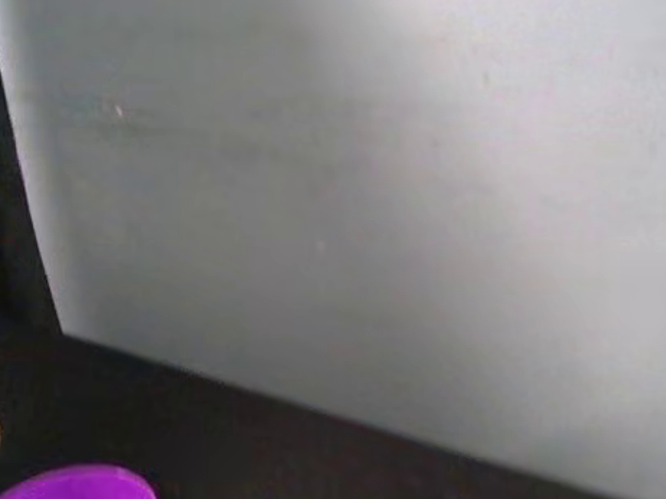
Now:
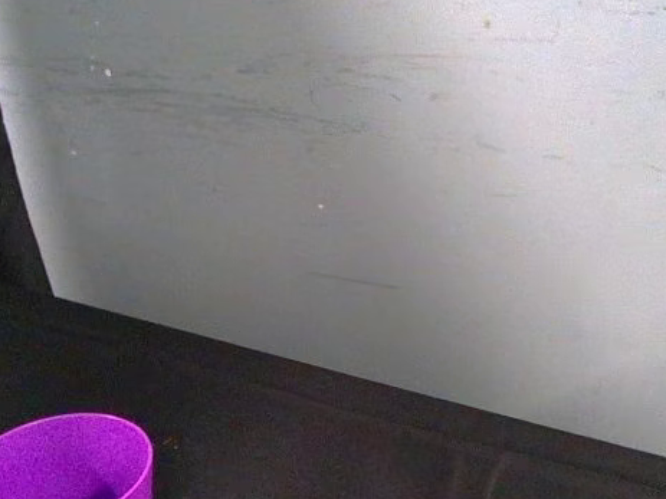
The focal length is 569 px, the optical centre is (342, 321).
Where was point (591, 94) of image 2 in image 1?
[585, 144]
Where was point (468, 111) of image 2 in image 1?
[466, 157]
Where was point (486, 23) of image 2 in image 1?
[485, 76]
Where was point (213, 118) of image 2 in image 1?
[220, 157]
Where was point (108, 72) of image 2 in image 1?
[120, 110]
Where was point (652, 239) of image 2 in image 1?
[645, 284]
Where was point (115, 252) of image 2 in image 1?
[121, 282]
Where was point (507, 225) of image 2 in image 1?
[503, 266]
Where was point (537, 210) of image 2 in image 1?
[533, 253]
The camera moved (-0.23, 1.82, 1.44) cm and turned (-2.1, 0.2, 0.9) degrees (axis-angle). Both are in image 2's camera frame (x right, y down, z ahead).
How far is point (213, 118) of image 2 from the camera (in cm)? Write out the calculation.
Match in image 1: (220, 157)
Lens distortion: small
Without the rotation = (220, 157) rotated by (2.1, -0.2, -0.9) degrees = (214, 136)
Parallax in y = 136 − 118 = 18 px
Pixels from centre = 136 − 321 = -185 px
Depth = (focal length × move down − pixels from centre × move ahead) / parallax = (569 × 1.82 − (-185) × 1.44) / 18 = (1035.58 − (-266.4)) / 18 = 1301.98 / 18 = 72.3 cm
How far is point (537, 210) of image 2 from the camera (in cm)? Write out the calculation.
Match in image 1: (533, 253)
Lens distortion: small
Without the rotation = (533, 253) rotated by (2.1, -0.2, -0.9) degrees = (531, 229)
Parallax in y = 229 − 210 = 19 px
Pixels from centre = 229 − 321 = -92 px
Depth = (focal length × move down − pixels from centre × move ahead) / parallax = (569 × 1.82 − (-92) × 1.44) / 19 = (1035.58 − (-132.48)) / 19 = 1168.06 / 19 = 61.5 cm
